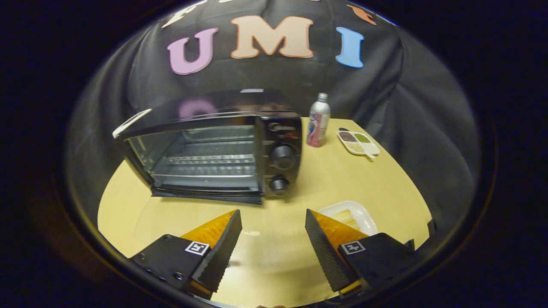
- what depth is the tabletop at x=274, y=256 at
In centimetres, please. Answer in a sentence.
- In camera coordinates, the tabletop at x=274, y=256 has a depth of 18.0 cm.
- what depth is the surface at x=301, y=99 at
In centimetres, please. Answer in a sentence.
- In camera coordinates, the surface at x=301, y=99 has a depth of 62.6 cm.
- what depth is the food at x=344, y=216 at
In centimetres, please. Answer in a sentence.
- In camera coordinates, the food at x=344, y=216 has a depth of 24.1 cm.
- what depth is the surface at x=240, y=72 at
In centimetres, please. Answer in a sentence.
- In camera coordinates, the surface at x=240, y=72 has a depth of 50.3 cm.
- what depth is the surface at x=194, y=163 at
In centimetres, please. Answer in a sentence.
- In camera coordinates, the surface at x=194, y=163 has a depth of 30.6 cm.
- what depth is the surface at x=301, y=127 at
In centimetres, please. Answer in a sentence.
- In camera coordinates, the surface at x=301, y=127 has a depth of 17.3 cm.
